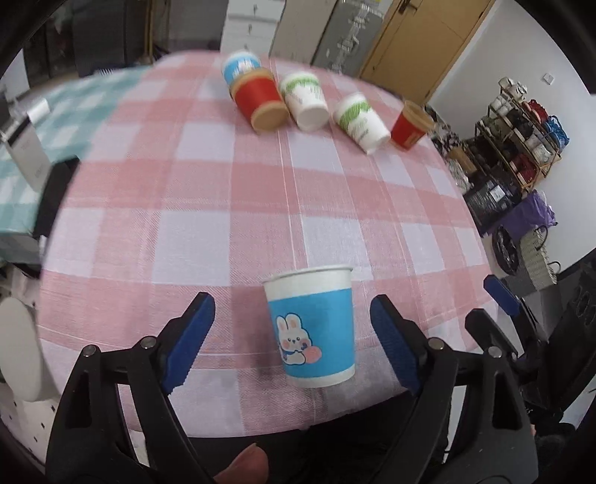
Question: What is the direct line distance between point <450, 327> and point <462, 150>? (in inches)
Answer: My estimate is 73.3 inches.

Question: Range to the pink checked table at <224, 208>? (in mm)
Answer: Roughly 234 millimetres from the viewpoint.

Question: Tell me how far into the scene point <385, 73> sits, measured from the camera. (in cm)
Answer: That's 179.3 centimetres.

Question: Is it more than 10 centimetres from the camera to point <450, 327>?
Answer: Yes.

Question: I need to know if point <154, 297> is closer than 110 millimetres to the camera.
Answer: No.

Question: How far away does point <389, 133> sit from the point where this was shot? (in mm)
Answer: I'd estimate 322 millimetres.

